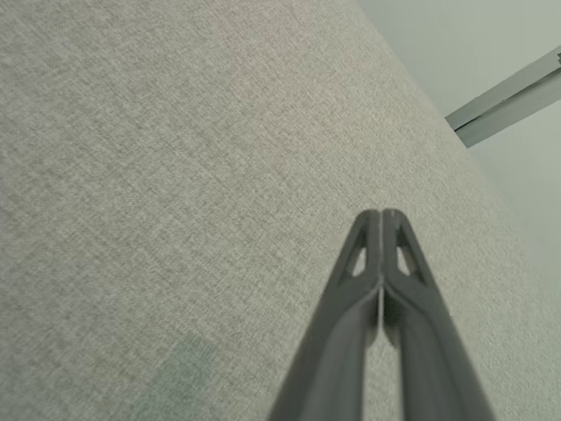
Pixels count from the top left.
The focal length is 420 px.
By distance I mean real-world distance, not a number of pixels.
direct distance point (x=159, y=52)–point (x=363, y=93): 0.15 metres
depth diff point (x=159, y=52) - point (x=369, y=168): -0.06 metres
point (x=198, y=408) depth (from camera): 0.15 metres
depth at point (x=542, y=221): 0.73 metres
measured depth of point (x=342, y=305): 0.07 metres
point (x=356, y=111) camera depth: 0.28 metres
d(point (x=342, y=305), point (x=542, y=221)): 0.83 metres
